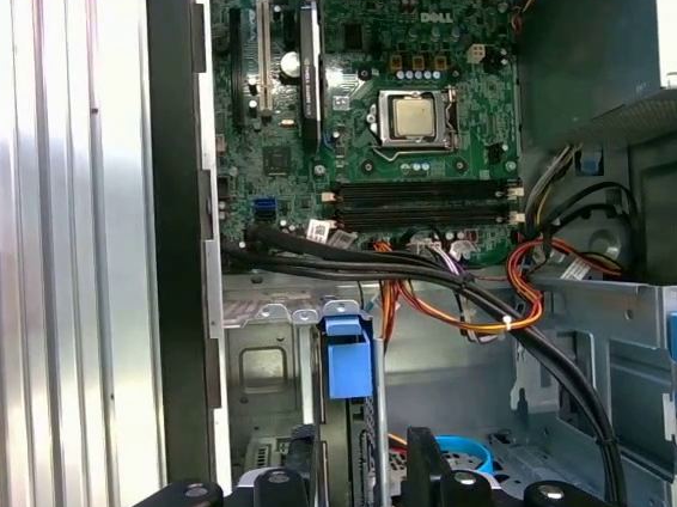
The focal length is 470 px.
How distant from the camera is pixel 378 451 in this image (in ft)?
0.775

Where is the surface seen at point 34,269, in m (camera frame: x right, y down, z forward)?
(-0.236, 0.013, 0.361)

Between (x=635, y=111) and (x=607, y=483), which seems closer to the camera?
(x=607, y=483)

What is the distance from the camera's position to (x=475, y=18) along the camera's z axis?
1.264ft

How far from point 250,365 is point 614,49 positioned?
0.329 metres

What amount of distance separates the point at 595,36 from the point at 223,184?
0.270 metres

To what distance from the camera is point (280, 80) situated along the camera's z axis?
362 mm

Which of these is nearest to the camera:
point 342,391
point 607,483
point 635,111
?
point 342,391

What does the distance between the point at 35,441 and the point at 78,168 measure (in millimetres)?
215

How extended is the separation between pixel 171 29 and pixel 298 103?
16.5 cm

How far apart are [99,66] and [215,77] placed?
0.095 meters

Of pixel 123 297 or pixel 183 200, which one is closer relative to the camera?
pixel 183 200

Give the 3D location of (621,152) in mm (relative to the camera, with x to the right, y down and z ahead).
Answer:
(243, -87, 405)

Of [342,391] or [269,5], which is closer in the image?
[342,391]

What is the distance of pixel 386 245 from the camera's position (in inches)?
14.18

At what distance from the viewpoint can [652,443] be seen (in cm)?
25.5

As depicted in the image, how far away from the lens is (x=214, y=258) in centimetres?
21.3

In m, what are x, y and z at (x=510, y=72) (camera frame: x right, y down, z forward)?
(0.141, -0.149, 0.389)

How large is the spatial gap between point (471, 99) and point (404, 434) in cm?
27.9

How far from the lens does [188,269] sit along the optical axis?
0.206m

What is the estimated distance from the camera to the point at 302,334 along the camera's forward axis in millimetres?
230

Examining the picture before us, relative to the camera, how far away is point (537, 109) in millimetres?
372

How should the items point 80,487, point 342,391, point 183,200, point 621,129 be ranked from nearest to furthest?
point 183,200 → point 342,391 → point 621,129 → point 80,487
